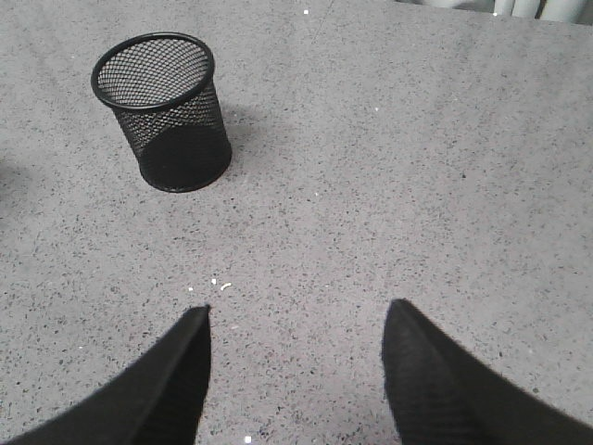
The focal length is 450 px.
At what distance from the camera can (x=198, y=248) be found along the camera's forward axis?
0.351 metres

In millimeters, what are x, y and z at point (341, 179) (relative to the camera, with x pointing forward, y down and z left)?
(387, -29, -35)

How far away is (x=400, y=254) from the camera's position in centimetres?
34.1

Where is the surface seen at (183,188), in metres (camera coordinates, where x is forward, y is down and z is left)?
(0.383, -0.020, 0.098)

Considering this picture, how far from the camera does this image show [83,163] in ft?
1.340

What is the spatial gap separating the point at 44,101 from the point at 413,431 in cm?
48.9

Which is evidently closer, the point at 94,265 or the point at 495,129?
the point at 94,265

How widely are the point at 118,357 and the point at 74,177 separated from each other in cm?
17.6

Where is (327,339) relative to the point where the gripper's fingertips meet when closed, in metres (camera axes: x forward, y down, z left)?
(0.187, 0.053, -0.018)

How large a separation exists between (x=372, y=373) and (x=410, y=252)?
0.314 ft

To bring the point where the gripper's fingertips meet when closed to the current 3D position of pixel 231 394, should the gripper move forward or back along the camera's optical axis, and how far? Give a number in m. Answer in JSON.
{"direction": "forward", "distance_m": 0.169}

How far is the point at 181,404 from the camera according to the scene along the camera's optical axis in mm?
85

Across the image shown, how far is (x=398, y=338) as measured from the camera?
0.100 metres

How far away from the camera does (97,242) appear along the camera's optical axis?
0.358m

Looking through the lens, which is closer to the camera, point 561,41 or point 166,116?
point 166,116

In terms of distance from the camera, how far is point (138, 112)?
31.0 cm

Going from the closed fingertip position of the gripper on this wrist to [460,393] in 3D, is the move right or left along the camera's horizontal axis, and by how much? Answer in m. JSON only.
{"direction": "right", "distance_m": 0.025}

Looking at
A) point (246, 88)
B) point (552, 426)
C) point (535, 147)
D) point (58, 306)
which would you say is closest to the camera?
point (552, 426)

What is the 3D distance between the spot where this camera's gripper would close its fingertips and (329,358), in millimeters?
191

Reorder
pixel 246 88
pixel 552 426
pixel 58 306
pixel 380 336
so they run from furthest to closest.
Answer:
pixel 246 88 > pixel 58 306 > pixel 380 336 > pixel 552 426

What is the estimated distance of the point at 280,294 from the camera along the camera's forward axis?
325 millimetres

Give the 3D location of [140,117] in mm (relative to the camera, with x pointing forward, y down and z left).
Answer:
(316, -66, 111)

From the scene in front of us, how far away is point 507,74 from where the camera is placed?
45.8 centimetres

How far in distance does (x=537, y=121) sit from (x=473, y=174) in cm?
9.3

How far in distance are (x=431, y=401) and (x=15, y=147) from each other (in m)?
0.457

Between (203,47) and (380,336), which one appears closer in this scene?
(380,336)

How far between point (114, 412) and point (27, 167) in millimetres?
408
